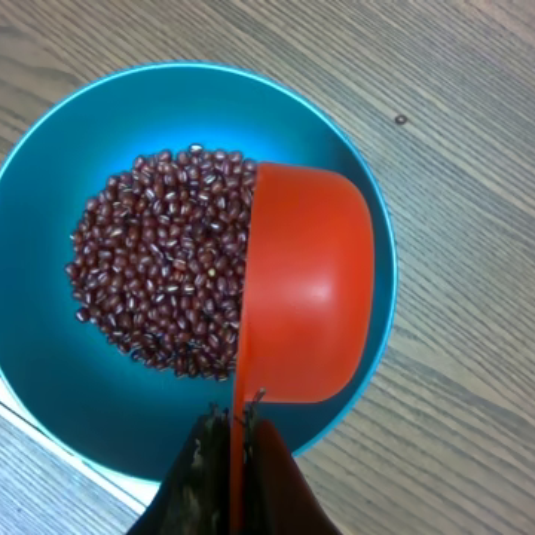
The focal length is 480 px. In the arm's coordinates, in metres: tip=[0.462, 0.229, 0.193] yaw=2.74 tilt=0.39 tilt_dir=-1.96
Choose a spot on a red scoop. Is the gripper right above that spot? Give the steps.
Red scoop: pixel (309, 283)
Spot straight below the gripper: (250, 312)
Gap right in the image ≈ 0.014 m
Gap up in the image ≈ 0.031 m
Image right, in the arm's axes = (cos(yaw), sin(yaw)) = (cos(2.74), sin(2.74)) = (-0.920, 0.391)
Image up, in the arm's axes = (-sin(yaw), cos(yaw)) = (-0.391, -0.920)
Move = gap right × image right + gap up × image up = 0.014 × (-0.920, 0.391) + 0.031 × (-0.391, -0.920) = (-0.025, -0.023) m
New position = tip + move = (0.462, 0.229) + (-0.025, -0.023) = (0.437, 0.206) m
Length of the move = √((-0.025)² + (-0.023)²) = 0.034 m
Lined up (within 0.02 m)? 0.034 ≥ 0.02, so no
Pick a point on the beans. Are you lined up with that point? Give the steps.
Beans: pixel (162, 253)
Spot straight below the gripper: (250, 312)
Gap right in the image ≈ -0.043 m
Gap up in the image ≈ 0.036 m
Image right, in the arm's axes = (cos(yaw), sin(yaw)) = (cos(2.74), sin(2.74)) = (-0.920, 0.391)
Image up, in the arm's axes = (-sin(yaw), cos(yaw)) = (-0.391, -0.920)
Move = gap right × image right + gap up × image up = -0.043 × (-0.920, 0.391) + 0.036 × (-0.391, -0.920) = (0.025, -0.050) m
New position = tip + move = (0.462, 0.229) + (0.025, -0.050) = (0.487, 0.179) m
Length of the move = √(0.025² + (-0.050)²) = 0.056 m
Lined up (within 0.02 m)? 0.056 ≥ 0.02, so no
